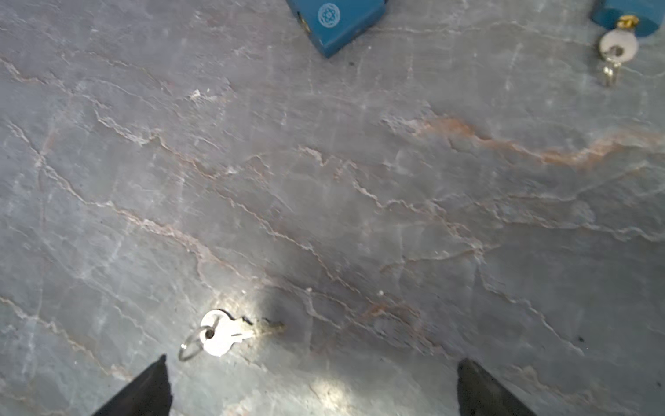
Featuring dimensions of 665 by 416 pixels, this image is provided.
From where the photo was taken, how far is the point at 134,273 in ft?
0.48

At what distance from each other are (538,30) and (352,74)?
8.8 centimetres

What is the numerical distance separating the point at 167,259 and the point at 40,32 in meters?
0.15

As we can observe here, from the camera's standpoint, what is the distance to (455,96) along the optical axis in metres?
0.15

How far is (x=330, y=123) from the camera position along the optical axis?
0.15 meters

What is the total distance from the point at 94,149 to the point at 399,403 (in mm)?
198

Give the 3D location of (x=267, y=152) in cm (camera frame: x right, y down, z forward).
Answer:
(-3.4, -2.6, 14.9)

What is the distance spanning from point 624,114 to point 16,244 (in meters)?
0.31

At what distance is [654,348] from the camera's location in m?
0.13

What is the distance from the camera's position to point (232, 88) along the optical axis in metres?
0.15

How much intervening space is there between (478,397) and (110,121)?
0.20m

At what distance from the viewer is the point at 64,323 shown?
5.81 inches

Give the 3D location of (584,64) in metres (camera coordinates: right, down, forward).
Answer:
(0.116, -0.062, 0.145)

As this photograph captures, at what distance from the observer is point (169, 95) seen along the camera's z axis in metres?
0.15

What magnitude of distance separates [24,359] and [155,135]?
5.22 inches

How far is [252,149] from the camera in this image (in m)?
0.15

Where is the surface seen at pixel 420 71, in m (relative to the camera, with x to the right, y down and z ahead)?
(0.042, -0.063, 0.148)

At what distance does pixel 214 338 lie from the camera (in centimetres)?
14.2
